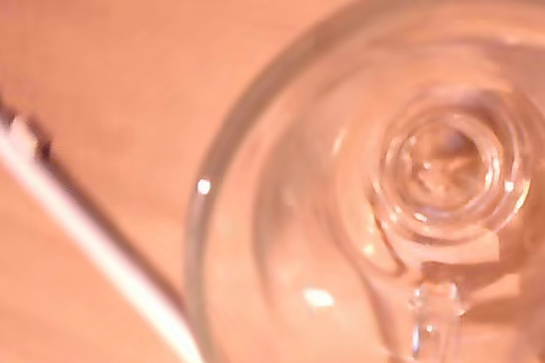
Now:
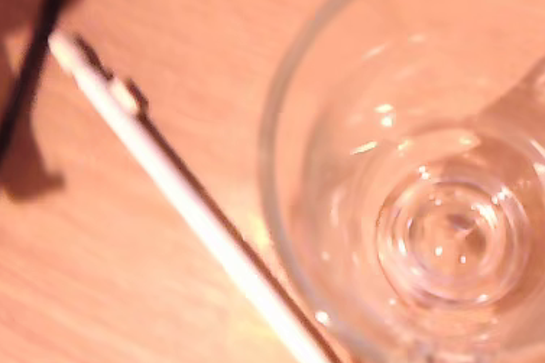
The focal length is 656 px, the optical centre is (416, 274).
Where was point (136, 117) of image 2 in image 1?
[37, 156]
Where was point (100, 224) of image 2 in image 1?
[20, 263]
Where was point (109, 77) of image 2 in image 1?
[10, 117]
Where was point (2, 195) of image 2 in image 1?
out of view
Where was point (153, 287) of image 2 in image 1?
[77, 322]
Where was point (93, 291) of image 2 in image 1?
[21, 329]
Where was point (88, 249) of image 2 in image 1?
[12, 288]
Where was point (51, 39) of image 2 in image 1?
out of view
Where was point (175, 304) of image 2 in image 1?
[99, 338]
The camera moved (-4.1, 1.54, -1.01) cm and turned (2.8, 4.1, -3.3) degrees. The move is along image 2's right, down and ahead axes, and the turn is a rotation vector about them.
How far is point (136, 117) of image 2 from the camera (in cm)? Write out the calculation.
In image 1: (37, 156)
Lens distortion: small
Without the rotation = (37, 156) rotated by (-2.8, -4.1, 3.3) degrees = (-18, 161)
Parallax in x = -18 − 136 = -154 px
Pixels from centre = -18 − 416 = -434 px
Depth = (focal length × move right − pixels from centre × move ahead) / parallax = (656 × (-4.1) − (-434) × (-1.01)) / (-154) = (-2689.6 − 438.34) / (-154) = -3127.94 / (-154) = 20.3 cm
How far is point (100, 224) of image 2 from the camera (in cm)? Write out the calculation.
In image 1: (20, 263)
Lens distortion: small
Without the rotation = (20, 263) rotated by (-2.8, -4.1, 3.3) degrees = (-46, 270)
Parallax in x = -46 − 100 = -146 px
Pixels from centre = -46 − 416 = -462 px
Depth = (focal length × move right − pixels from centre × move ahead) / parallax = (656 × (-4.1) − (-462) × (-1.01)) / (-146) = (-2689.6 − 466.62) / (-146) = -3156.22 / (-146) = 21.6 cm
